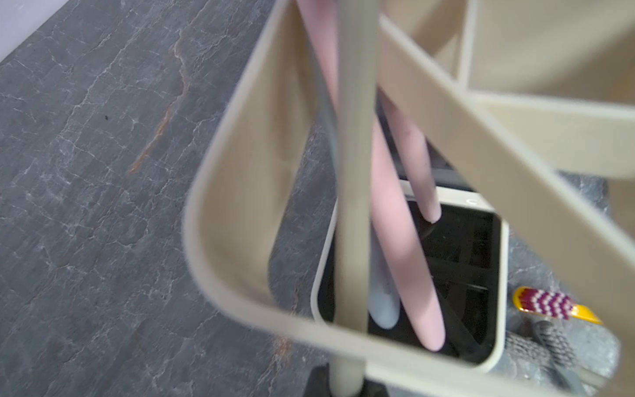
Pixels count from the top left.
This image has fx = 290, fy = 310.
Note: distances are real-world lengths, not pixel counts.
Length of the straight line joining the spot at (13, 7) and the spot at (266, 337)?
38.5 cm
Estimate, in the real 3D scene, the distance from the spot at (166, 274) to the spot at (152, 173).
7.4 cm
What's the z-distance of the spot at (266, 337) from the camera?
17.8 cm
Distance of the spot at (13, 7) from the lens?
31.4 cm
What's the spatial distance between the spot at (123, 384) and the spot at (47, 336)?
7.0 cm
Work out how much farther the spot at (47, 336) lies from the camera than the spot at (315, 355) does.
4.2 cm
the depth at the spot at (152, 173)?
23.1 cm
